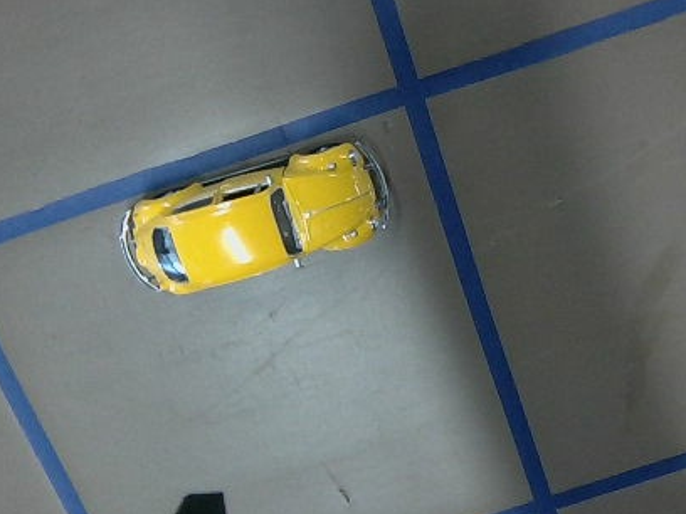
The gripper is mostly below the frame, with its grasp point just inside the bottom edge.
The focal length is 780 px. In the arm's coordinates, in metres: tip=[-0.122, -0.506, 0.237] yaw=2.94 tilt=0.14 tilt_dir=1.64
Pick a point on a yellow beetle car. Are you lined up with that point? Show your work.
Yellow beetle car: pixel (219, 230)
Where the gripper would land: (407, 230)
Error right in the image: about -0.084 m
Error up in the image: about 0.013 m
Image right, in the arm's axes = (cos(yaw), sin(yaw)) = (cos(2.94), sin(2.94)) = (-0.980, 0.200)
Image up, in the arm's axes = (-sin(yaw), cos(yaw)) = (-0.200, -0.980)
Move = error right * image right + error up * image up = -0.084 * (-0.980, 0.200) + 0.013 * (-0.200, -0.980) = (0.080, -0.030) m
Target = tip + move = (-0.122, -0.506) + (0.080, -0.030) = (-0.042, -0.536) m
Length of the move = sqrt(0.080^2 + (-0.030)^2) = 0.085 m
Lined up (within 0.02 m)? 0.085 >= 0.02, so no
